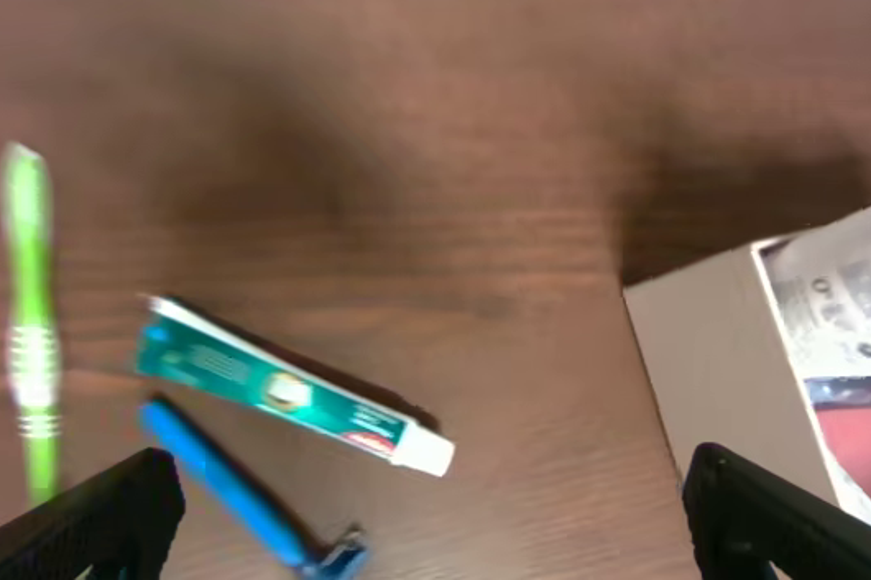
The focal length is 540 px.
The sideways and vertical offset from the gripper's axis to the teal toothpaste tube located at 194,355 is 96 mm to the left and 55 mm down.
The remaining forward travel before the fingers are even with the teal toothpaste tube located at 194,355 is 120 mm.
